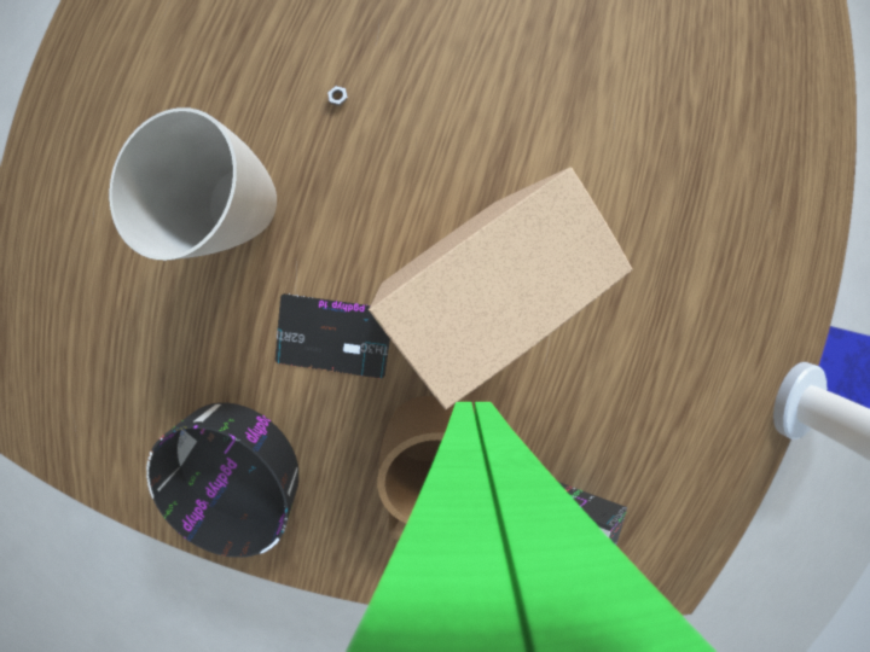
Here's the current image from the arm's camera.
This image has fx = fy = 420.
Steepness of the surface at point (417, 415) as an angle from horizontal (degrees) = 88
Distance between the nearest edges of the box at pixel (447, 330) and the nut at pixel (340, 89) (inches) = 5.0
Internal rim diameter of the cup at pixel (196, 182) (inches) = 3.0
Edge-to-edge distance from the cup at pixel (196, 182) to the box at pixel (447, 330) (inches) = 3.3
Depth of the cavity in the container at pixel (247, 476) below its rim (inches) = 2.0
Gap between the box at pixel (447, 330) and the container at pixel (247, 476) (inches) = 5.3
